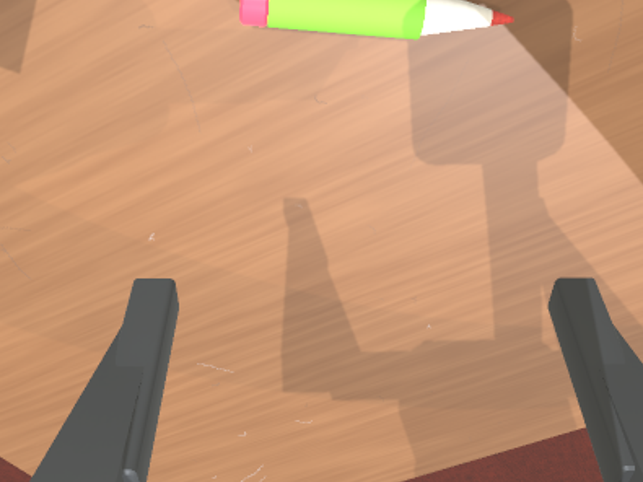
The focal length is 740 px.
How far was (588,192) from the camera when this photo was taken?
299mm

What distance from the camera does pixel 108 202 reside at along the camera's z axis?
29.7cm

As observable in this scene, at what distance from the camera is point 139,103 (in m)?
0.265

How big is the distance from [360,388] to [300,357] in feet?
0.134

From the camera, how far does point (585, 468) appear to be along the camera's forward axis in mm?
1910

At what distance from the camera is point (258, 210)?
0.990 feet

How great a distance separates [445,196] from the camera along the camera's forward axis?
298 millimetres

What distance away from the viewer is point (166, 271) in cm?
32.5

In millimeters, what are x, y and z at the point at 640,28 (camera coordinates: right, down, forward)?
(110, -73, 248)

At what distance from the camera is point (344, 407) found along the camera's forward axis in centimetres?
40.0

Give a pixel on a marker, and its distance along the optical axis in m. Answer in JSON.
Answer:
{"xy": [355, 5], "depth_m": 0.222}

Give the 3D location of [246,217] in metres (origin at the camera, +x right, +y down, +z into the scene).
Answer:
(-0.031, -0.010, 0.304)
